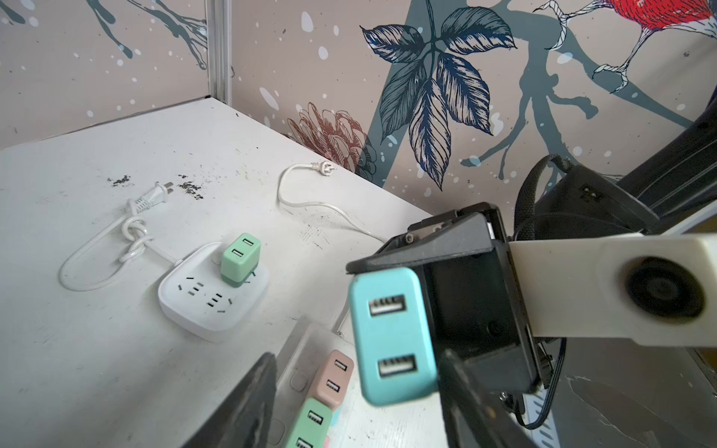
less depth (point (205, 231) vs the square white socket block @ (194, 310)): square white socket block @ (194, 310)
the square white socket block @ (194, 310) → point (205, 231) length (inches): 5.4
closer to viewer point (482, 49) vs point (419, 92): point (482, 49)
